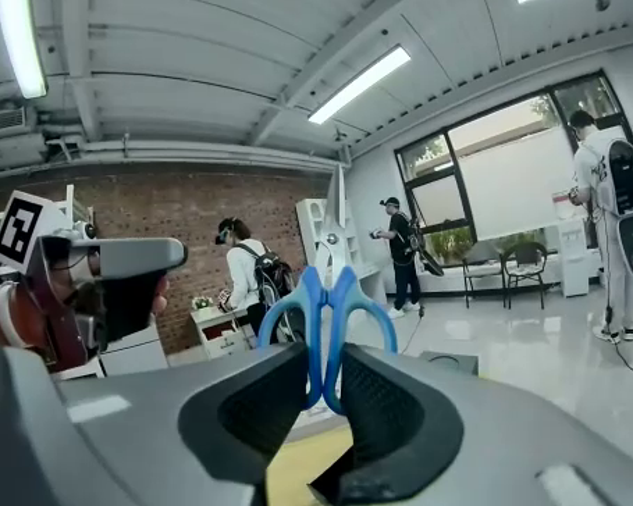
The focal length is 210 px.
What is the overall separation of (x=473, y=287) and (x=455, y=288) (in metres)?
0.278

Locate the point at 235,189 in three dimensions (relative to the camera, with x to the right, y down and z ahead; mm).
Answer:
(-1093, -842, 2637)

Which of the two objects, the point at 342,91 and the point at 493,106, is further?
the point at 493,106

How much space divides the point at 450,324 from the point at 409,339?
1.680 feet

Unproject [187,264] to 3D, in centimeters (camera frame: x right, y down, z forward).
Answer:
(-146.7, 14.8, 217.0)

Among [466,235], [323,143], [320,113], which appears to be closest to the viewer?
[320,113]

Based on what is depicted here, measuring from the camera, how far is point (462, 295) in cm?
265.5

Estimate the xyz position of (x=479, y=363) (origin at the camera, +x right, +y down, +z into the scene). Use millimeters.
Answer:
(1263, 896, 1283)

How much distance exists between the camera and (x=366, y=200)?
12.324 ft

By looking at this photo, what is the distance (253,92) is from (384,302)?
336.6 centimetres

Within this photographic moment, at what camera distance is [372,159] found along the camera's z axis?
11.586 feet

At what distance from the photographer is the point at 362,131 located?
3092 millimetres

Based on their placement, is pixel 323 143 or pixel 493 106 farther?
pixel 323 143

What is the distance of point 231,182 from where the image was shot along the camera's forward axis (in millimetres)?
2605

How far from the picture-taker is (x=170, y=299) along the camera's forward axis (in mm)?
2004

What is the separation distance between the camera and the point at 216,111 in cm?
193.0

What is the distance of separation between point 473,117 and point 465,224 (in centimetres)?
161.0

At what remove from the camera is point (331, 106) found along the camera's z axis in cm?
179.6

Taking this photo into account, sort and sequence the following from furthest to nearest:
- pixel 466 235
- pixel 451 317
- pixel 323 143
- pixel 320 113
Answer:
pixel 323 143
pixel 466 235
pixel 451 317
pixel 320 113

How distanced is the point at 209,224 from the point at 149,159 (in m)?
1.005

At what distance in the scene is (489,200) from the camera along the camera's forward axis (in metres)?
2.377

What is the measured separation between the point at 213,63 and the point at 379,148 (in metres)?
2.932
